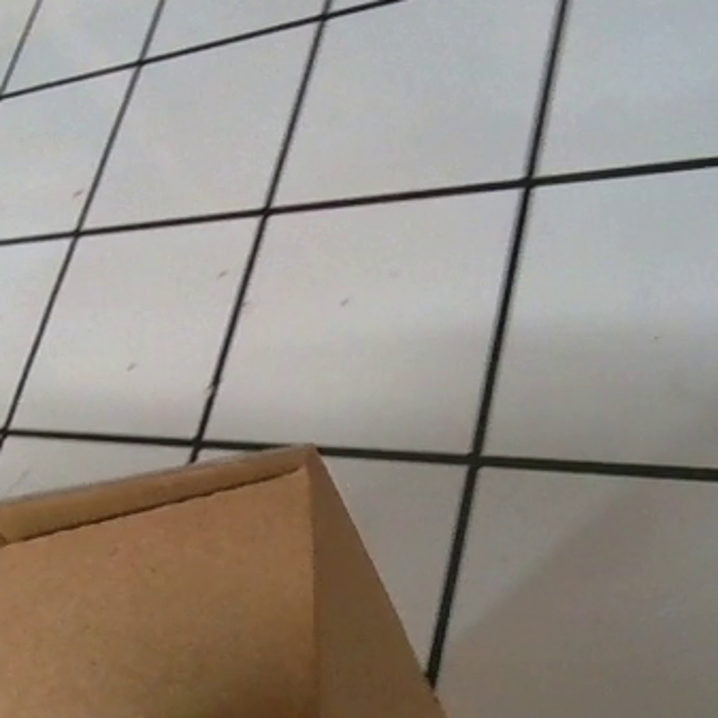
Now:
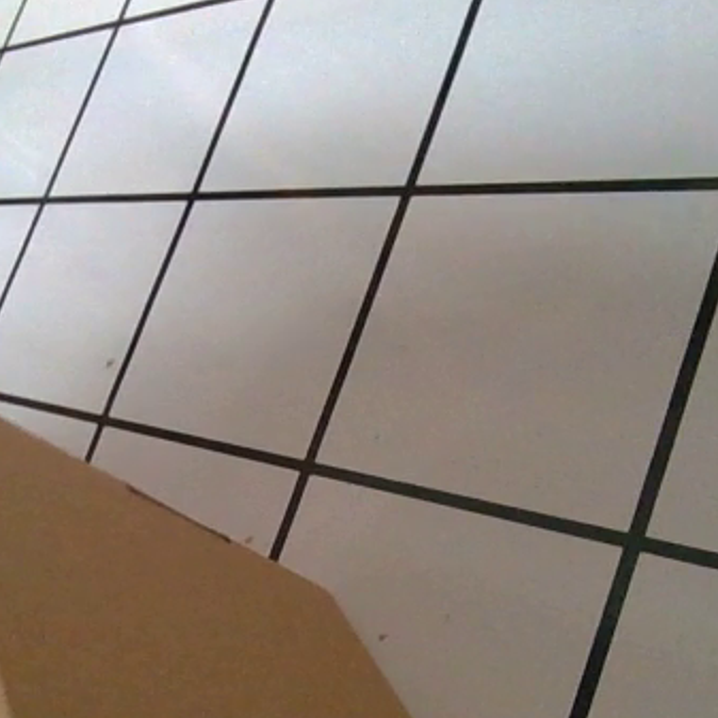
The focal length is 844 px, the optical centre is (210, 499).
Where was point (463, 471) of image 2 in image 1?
[394, 178]
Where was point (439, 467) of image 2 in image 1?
[375, 180]
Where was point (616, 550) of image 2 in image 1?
[517, 191]
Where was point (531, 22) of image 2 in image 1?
out of view
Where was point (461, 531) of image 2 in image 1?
[398, 215]
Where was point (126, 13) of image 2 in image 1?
out of view
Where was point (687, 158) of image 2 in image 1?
out of view
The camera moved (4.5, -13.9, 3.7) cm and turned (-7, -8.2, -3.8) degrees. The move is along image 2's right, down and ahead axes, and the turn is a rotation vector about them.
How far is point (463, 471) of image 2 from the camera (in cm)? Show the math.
In image 1: (394, 178)
Lens distortion: small
Corrected for the turn = (394, 178) rotated by (7, 8.2, 3.8) degrees = (568, 54)
Parallax in y = 54 − 471 = -417 px
Pixels from centre = 54 − 499 = -445 px
Depth = (focal length × move down − pixels from centre × move ahead) ÷ parallax = (844 × (-13.9) − (-445) × 3.7) ÷ (-417) = (-11731.6 − (-1646.5)) ÷ (-417) = -10085.1 ÷ (-417) = 24.2 cm
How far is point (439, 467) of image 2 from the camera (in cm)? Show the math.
In image 1: (375, 180)
Lens distortion: small
Corrected for the turn = (375, 180) rotated by (7, 8.2, 3.8) degrees = (546, 56)
Parallax in y = 56 − 467 = -411 px
Pixels from centre = 56 − 499 = -443 px
Depth = (focal length × move down − pixels from centre × move ahead) ÷ parallax = (844 × (-13.9) − (-443) × 3.7) ÷ (-411) = (-11731.6 − (-1639.1)) ÷ (-411) = -10092.5 ÷ (-411) = 24.6 cm
